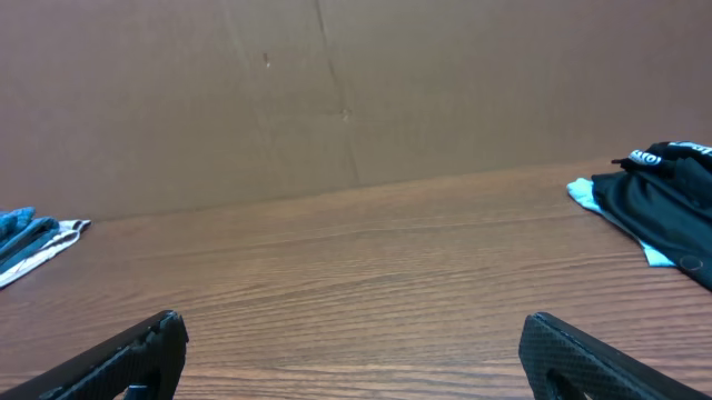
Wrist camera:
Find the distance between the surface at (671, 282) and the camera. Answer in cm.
31.6 centimeters, roughly.
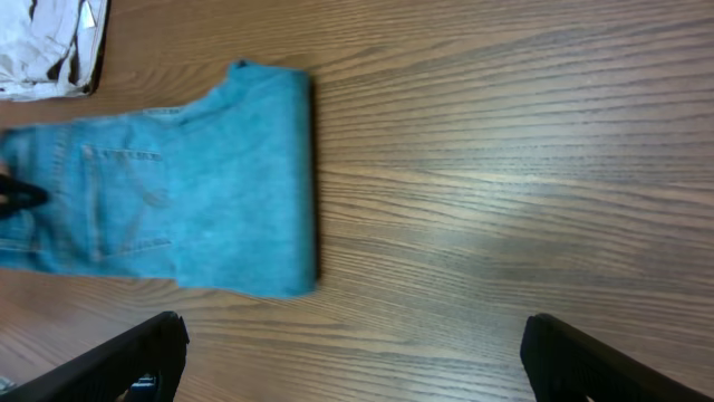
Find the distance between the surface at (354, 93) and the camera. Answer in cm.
36.9 centimeters, roughly.
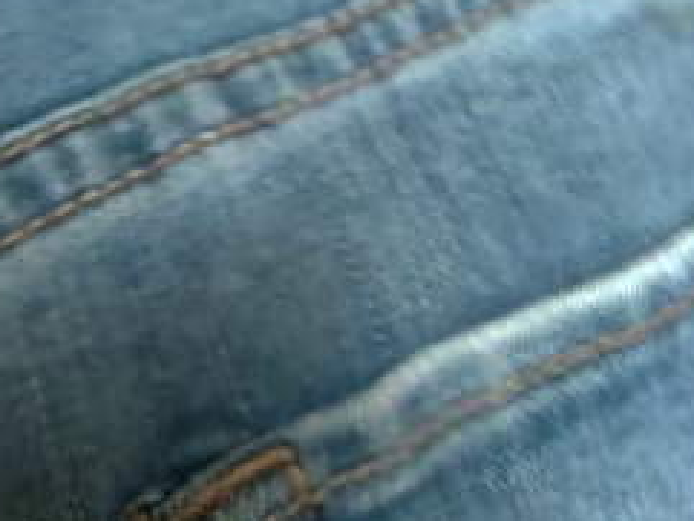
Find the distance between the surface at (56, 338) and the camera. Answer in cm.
7.7 centimeters, roughly.
